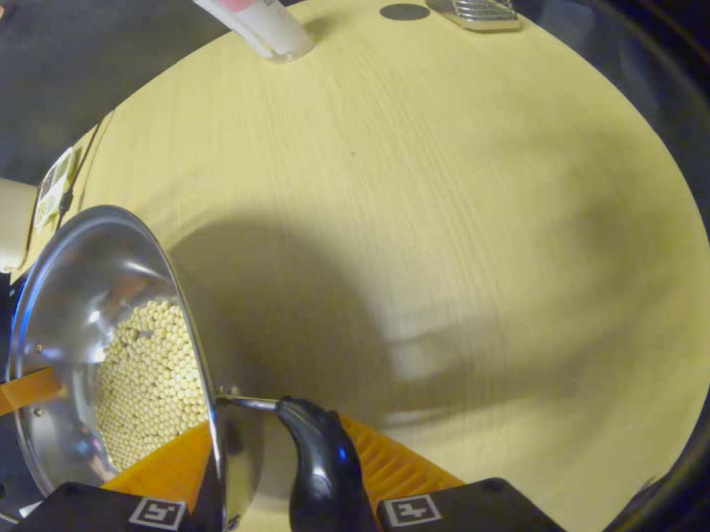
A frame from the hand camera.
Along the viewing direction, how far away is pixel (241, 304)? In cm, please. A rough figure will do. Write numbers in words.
twenty-three centimetres

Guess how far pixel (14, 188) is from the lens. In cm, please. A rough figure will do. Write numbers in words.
thirty-nine centimetres

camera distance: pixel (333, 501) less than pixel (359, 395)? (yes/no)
yes

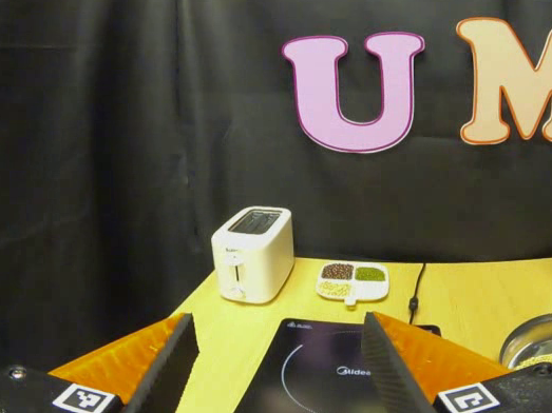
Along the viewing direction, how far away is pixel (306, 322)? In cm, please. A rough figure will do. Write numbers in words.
fifty-four centimetres

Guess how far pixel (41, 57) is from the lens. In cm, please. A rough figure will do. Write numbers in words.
forty-four centimetres

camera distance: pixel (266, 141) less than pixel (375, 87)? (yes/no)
no

